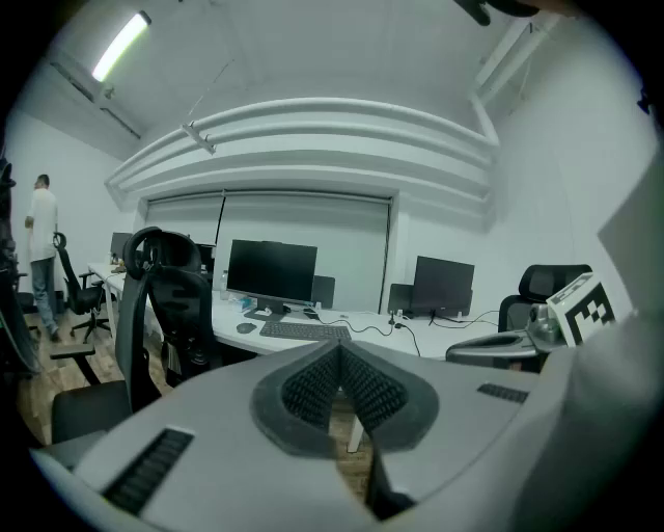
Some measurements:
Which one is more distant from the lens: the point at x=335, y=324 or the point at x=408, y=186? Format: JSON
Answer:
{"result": "point at x=408, y=186"}
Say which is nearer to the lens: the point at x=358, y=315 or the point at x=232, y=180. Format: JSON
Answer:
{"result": "point at x=358, y=315"}
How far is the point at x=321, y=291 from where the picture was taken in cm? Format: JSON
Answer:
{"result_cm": 113.4}
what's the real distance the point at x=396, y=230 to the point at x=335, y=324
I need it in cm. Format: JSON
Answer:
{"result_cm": 87.5}
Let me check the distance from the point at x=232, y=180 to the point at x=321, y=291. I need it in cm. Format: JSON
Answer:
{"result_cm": 138.1}
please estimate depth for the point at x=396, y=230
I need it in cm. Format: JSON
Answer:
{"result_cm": 121.7}
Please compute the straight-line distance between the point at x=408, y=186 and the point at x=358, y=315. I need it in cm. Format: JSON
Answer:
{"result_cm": 114.6}
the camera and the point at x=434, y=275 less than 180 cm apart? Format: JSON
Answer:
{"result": true}
